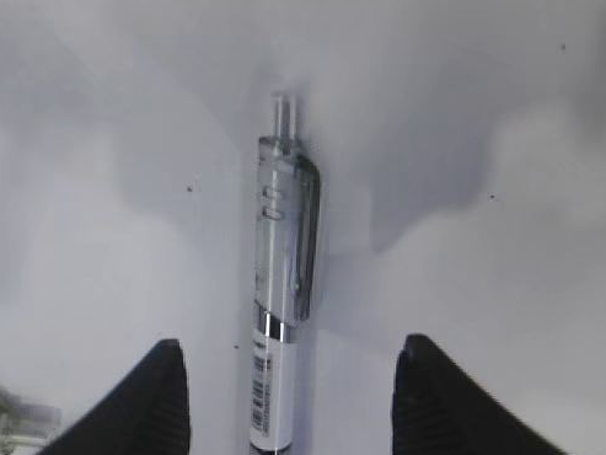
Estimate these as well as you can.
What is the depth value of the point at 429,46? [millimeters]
148
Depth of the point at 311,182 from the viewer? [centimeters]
15.3
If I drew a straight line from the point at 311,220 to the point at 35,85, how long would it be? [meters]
0.076
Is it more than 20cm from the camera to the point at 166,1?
No
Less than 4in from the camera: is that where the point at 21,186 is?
No
